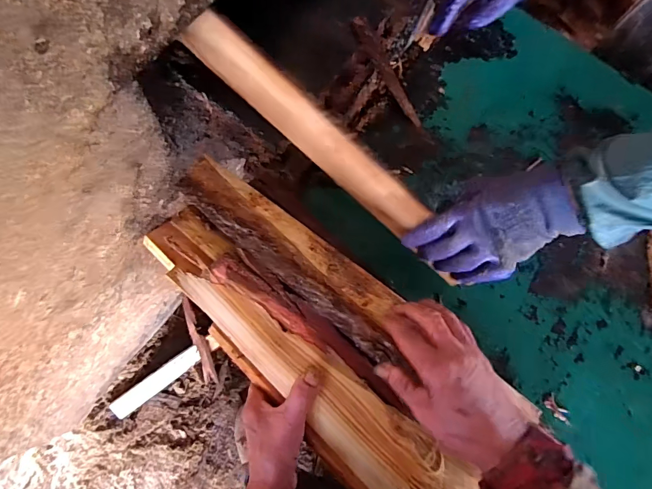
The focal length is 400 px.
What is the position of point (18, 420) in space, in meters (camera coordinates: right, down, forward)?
(-0.597, 0.341, 0.715)

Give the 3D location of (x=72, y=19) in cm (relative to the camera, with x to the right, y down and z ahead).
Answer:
(-22.2, -19.6, 32.7)

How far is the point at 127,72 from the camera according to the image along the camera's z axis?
422 millimetres

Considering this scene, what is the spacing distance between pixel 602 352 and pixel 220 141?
0.59 m

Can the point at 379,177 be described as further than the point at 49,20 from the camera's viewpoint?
Yes

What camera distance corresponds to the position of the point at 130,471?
1123 mm

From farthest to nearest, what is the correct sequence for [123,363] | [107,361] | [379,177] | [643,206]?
1. [123,363]
2. [107,361]
3. [379,177]
4. [643,206]

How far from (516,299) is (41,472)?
132.3 cm

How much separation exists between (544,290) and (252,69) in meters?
0.47

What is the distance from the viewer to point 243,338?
426 mm

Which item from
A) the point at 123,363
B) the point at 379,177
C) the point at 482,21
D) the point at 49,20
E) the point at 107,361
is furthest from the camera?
the point at 123,363

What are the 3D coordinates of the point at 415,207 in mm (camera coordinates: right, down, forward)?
(103, -44, 490)

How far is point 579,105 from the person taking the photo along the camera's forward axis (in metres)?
0.64

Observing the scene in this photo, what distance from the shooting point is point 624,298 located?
56.4 centimetres

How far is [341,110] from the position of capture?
58.1cm

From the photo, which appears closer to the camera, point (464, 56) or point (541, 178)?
point (541, 178)

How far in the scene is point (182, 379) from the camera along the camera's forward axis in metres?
1.18

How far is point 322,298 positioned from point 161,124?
0.34 m

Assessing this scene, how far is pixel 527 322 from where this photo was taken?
1.782 ft

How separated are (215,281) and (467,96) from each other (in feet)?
1.50

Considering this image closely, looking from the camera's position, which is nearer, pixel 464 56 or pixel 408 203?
pixel 408 203

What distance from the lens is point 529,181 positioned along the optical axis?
43.2cm

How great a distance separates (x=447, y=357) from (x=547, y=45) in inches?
21.63
